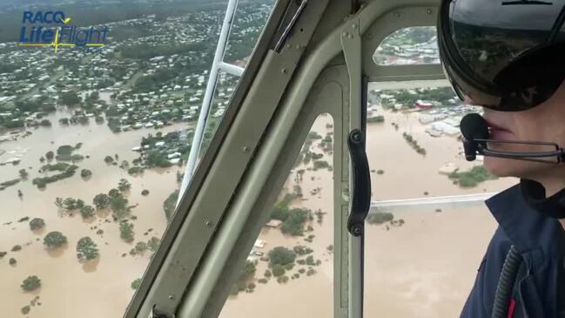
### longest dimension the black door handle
0.21 m

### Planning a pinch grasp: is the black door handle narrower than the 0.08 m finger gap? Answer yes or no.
Yes

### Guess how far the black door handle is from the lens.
1.49 m

